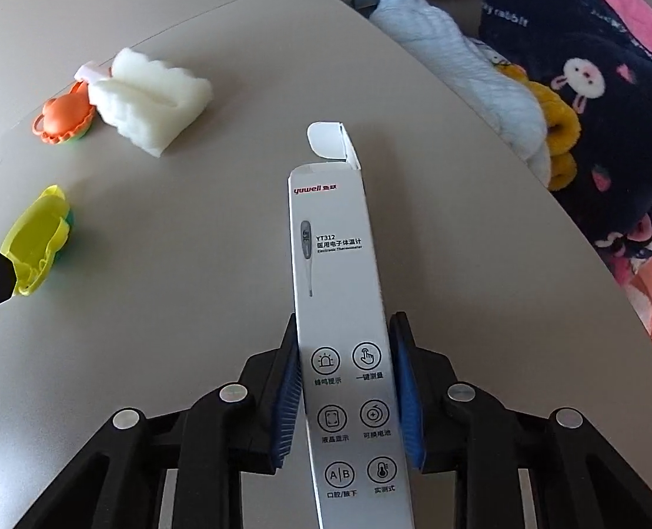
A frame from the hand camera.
**Which one is more distant from the lens: point x=147, y=175 or the table at x=173, y=311?**
Point x=147, y=175

**Which one is more distant from the lens: point x=309, y=346 or point x=206, y=363?**
Point x=206, y=363

**Which one is more distant from the lens: point x=303, y=264 or point x=454, y=116?**
Point x=454, y=116

**Which one is more distant from the lens: point x=164, y=29 or point x=538, y=199?**
Point x=164, y=29

